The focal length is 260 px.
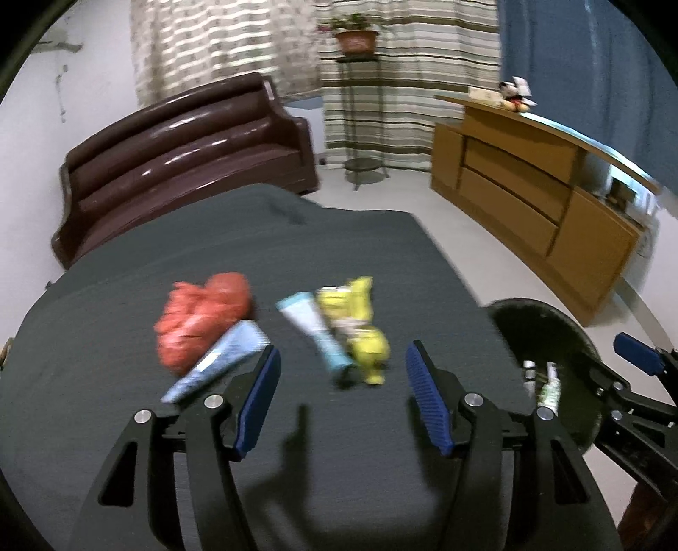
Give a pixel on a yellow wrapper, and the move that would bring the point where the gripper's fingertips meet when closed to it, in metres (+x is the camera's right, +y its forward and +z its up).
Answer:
(360,326), offset (0.010, 0.023, 0.010)

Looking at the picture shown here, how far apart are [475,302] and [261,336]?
15.9cm

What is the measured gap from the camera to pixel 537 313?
0.963 feet

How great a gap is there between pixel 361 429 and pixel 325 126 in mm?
2149

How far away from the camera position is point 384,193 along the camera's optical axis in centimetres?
158.4

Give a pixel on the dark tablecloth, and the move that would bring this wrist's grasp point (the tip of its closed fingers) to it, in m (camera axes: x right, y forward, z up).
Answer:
(360,254), offset (0.015, 0.104, 0.062)

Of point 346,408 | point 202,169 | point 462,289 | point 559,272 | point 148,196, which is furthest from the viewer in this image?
point 202,169

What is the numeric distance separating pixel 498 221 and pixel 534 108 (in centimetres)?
67.9

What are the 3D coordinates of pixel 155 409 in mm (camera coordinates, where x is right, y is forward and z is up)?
(-130, 129, -85)

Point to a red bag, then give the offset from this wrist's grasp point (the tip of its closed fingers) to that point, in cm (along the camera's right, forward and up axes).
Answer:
[199, 320], offset (-9.0, 1.4, 1.3)

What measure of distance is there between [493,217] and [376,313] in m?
1.252

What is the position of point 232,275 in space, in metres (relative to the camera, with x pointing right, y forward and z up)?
(-0.082, 0.180, 0.007)

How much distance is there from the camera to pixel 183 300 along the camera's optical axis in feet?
0.486

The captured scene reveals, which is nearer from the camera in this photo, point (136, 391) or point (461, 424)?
point (461, 424)

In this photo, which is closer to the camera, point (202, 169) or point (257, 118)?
point (202, 169)

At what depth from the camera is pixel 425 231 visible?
10.07 inches

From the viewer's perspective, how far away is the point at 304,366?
15.8cm

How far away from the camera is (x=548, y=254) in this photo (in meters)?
0.850

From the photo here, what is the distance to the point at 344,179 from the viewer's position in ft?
5.896

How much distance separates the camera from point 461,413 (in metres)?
0.069
